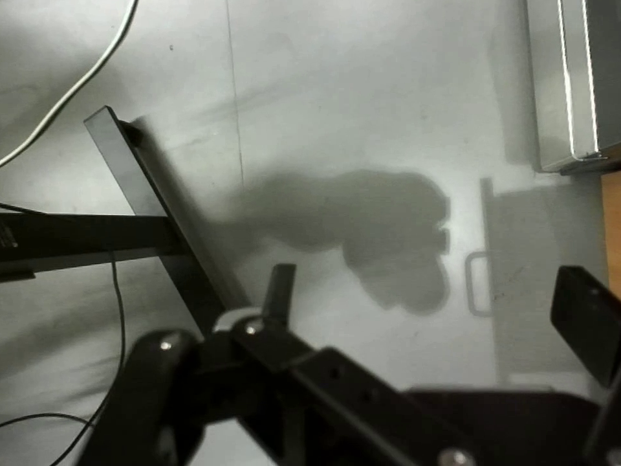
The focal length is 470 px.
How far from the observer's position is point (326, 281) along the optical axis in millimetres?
1006

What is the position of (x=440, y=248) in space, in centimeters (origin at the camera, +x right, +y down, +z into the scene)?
(26.5, 3.2, 95.1)

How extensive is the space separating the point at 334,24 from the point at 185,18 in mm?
336

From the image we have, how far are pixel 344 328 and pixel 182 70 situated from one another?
2.193 feet

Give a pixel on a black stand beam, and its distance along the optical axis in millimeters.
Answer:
[41, 243], 632 millimeters

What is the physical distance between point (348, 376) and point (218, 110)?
3.374 ft

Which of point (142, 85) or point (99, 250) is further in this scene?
point (142, 85)

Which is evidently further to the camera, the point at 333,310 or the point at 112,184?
the point at 112,184

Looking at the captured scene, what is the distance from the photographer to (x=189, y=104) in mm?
1070

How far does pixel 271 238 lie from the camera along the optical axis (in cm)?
103.0

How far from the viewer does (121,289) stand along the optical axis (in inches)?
44.44

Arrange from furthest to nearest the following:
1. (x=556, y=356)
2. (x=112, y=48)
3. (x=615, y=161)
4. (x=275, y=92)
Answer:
(x=112, y=48) → (x=275, y=92) → (x=556, y=356) → (x=615, y=161)

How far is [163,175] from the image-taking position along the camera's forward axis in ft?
3.574

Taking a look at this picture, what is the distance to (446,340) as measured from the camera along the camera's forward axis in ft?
3.139

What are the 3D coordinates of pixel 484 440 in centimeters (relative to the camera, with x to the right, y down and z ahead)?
(3.0, 3.6, 8.1)

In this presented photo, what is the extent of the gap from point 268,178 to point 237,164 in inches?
3.02

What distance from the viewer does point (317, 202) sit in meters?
1.004

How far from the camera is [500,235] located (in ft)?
3.029
